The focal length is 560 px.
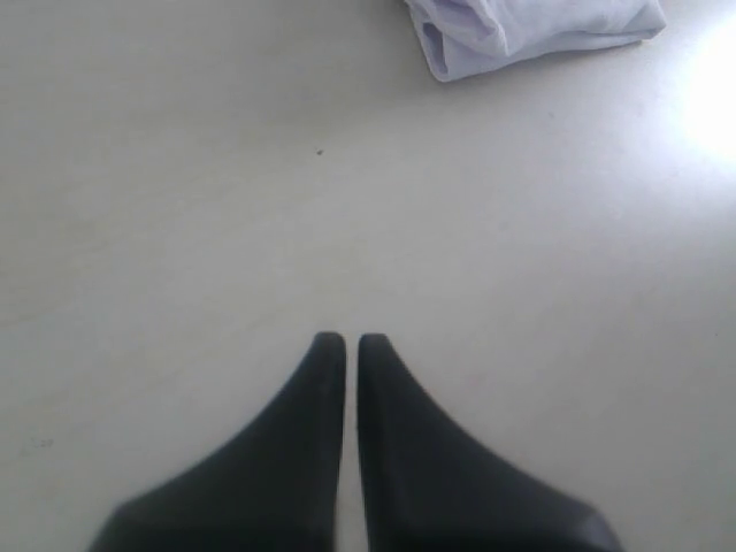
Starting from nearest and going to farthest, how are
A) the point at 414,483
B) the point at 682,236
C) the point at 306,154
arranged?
the point at 414,483, the point at 306,154, the point at 682,236

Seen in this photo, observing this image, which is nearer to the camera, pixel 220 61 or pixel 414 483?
pixel 414 483

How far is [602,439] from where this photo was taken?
0.27 meters

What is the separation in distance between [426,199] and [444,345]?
0.07 m

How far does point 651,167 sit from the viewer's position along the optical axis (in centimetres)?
36.4

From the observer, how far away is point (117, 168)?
0.766 ft

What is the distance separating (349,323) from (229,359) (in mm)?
53

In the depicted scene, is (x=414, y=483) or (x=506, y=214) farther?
(x=506, y=214)

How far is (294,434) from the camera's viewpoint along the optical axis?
82mm

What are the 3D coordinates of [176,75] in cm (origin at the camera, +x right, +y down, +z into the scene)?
(-8.7, -8.0, 26.1)

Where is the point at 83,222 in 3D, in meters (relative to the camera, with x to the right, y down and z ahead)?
(-0.109, -0.011, 0.219)

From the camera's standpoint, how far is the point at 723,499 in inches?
11.64

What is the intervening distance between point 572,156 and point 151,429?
269mm

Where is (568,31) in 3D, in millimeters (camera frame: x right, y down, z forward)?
(124, -134, 350)

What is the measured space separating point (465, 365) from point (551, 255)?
3.33 inches

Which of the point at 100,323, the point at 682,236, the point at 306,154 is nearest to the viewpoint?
the point at 100,323

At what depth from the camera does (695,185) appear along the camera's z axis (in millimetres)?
375

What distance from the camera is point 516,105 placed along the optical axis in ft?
1.11

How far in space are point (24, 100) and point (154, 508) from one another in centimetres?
22.3

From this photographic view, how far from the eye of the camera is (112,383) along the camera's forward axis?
20.2cm

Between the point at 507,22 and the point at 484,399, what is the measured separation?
20.8 cm

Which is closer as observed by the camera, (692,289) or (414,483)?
(414,483)

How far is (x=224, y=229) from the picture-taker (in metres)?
0.24
